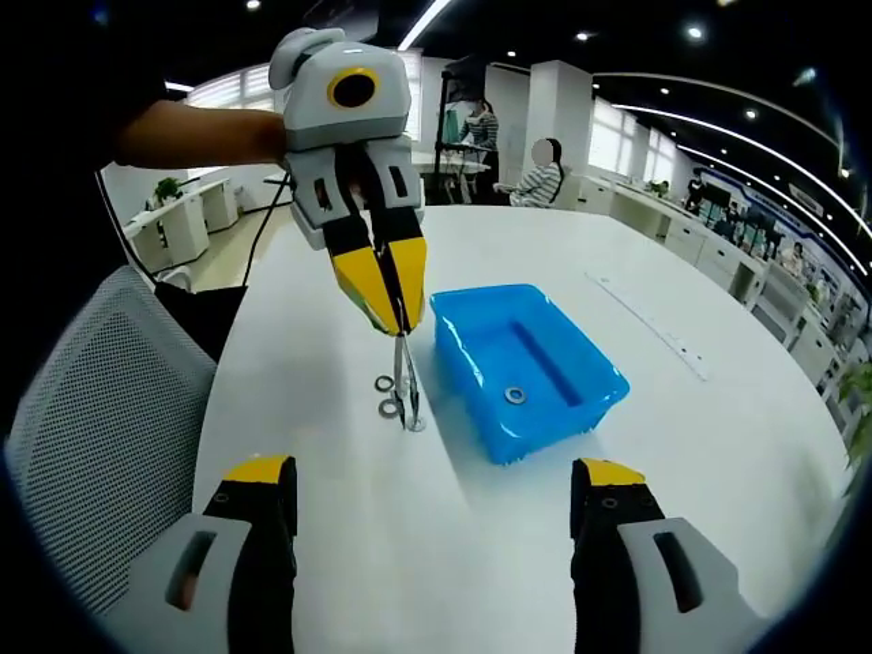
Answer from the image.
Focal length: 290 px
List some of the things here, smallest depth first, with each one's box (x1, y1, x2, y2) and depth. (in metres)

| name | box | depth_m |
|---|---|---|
| metal washer | [379, 398, 399, 418] | 0.233 |
| metal washer | [504, 387, 526, 405] | 0.246 |
| metal washer | [375, 375, 395, 392] | 0.254 |
| blue plastic tray | [431, 285, 629, 465] | 0.262 |
| white cabinet | [578, 177, 614, 215] | 2.595 |
| white cabinet | [200, 180, 238, 233] | 2.734 |

